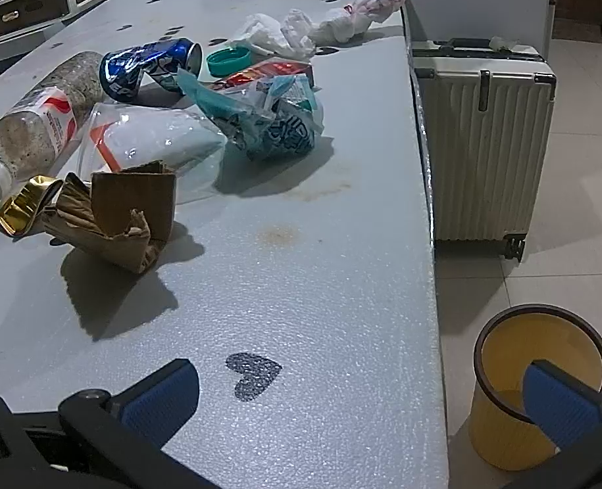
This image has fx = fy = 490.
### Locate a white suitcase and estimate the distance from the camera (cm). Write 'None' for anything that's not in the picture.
x=483, y=145, 105.7 cm

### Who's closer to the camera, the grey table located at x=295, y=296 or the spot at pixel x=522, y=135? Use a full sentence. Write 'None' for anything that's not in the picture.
Of the grey table located at x=295, y=296 and the spot at pixel x=522, y=135, the camera is closer to the grey table located at x=295, y=296.

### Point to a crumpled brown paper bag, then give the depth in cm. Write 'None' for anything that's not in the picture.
x=111, y=217, 27.9 cm

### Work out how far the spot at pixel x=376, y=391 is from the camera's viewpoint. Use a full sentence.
Relative to the camera, the spot at pixel x=376, y=391 sits at a depth of 20.7 cm.

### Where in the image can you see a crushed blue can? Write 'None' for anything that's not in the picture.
x=147, y=69

